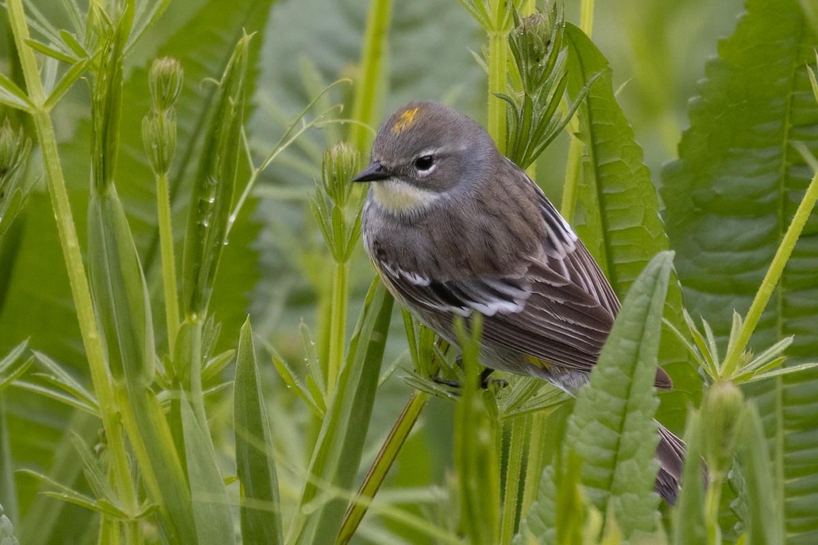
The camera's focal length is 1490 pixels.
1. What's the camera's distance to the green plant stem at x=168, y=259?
Measured from the camera, the green plant stem at x=168, y=259 is 34.9 centimeters away.
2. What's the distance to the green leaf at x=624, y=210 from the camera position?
The camera sees the green leaf at x=624, y=210 at a depth of 40.1 centimeters.
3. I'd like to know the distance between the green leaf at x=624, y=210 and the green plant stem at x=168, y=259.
A straight line from the green leaf at x=624, y=210 to the green plant stem at x=168, y=259 would be 12.6 centimeters long.
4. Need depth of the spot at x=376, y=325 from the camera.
Seen from the camera, the spot at x=376, y=325 lies at a depth of 37.3 centimeters.
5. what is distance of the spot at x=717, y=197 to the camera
The spot at x=717, y=197 appears at a camera distance of 44.7 centimeters.
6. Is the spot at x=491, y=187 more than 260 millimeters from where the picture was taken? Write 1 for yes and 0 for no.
1
